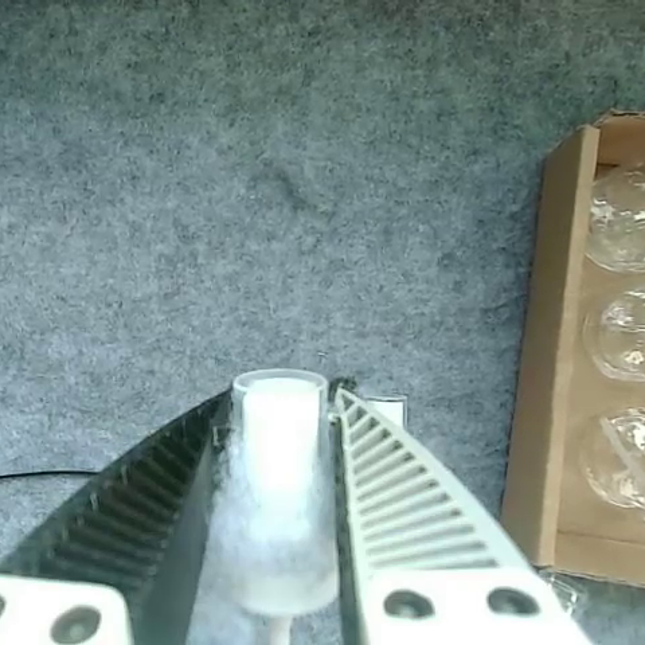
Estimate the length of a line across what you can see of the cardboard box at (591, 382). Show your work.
Real span ~ 15.3 cm
Edges: (591, 124), (591, 578)
Span in pixels = 578 - 124 = 454 px
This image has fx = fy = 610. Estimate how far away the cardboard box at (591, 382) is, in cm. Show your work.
Depth = focal length * real span / span in pixels = 610 * 15.3 / 454 = 20.6 cm
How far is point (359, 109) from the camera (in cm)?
24.8
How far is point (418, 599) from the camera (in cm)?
7.6
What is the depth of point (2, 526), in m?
0.27
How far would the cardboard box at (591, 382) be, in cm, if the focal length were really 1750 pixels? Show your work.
Depth = focal length * real span / span in pixels = 1750 * 15.3 / 454 = 59.0 cm
